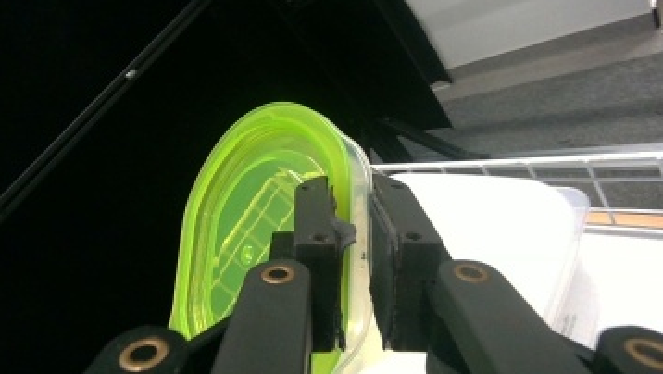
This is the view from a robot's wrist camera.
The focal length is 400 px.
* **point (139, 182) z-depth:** 1.08 meters
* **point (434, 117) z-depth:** 1.50 meters
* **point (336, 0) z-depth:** 1.27 meters
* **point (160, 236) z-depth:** 1.12 meters
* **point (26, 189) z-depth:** 0.91 meters
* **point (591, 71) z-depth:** 1.48 meters
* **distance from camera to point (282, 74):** 1.35 meters
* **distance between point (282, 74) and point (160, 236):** 0.65 meters
